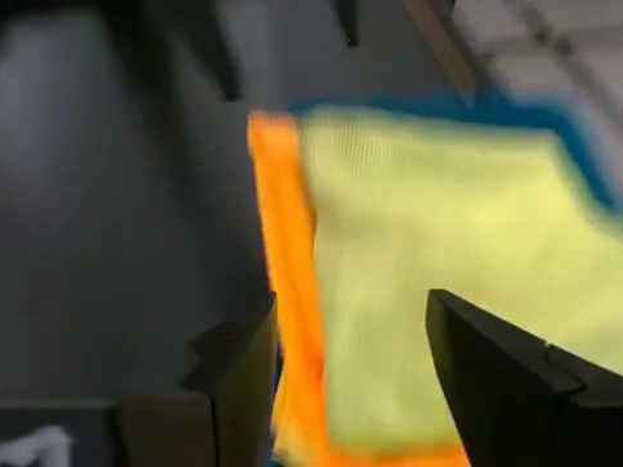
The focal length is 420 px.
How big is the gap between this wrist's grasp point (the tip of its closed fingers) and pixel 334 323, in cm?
5.2

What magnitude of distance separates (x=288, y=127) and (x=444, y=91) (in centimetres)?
21.2

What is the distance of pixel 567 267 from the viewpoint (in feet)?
0.55

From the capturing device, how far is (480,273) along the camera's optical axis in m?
0.17

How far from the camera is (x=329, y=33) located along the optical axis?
1.416ft

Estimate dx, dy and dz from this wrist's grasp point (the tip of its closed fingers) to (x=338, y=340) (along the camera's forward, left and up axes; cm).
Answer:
(4.6, 0.0, -2.0)

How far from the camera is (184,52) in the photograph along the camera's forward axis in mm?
418

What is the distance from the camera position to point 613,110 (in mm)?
1614

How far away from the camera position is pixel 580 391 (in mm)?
58

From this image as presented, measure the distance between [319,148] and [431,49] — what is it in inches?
10.67

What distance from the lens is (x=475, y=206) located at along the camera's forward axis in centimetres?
18.3

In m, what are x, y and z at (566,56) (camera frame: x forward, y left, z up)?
(1.816, -1.103, 0.766)

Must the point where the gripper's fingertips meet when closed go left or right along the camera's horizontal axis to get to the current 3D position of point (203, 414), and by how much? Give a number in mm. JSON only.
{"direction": "left", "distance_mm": 24}

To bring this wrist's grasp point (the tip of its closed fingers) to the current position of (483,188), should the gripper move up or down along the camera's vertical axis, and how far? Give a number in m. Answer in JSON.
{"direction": "up", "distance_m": 0.040}

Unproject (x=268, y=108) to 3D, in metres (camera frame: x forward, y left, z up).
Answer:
(0.365, 0.038, 0.108)

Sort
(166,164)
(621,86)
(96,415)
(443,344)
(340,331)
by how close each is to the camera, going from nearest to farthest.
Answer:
(96,415) → (443,344) → (340,331) → (166,164) → (621,86)

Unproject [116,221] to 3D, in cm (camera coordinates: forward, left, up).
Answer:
(29.8, 13.9, 0.9)

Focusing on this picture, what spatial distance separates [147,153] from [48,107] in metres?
0.12

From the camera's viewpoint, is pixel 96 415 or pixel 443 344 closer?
pixel 96 415

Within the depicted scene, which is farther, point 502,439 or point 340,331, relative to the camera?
point 340,331

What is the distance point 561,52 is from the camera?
183.6cm

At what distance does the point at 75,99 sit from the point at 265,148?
0.27 meters

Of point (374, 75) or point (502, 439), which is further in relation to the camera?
point (374, 75)

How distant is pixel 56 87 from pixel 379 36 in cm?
31.6

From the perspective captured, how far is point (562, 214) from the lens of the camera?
180 mm

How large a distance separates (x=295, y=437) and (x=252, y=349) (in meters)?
0.09

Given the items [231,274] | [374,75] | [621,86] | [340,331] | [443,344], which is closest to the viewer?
[443,344]
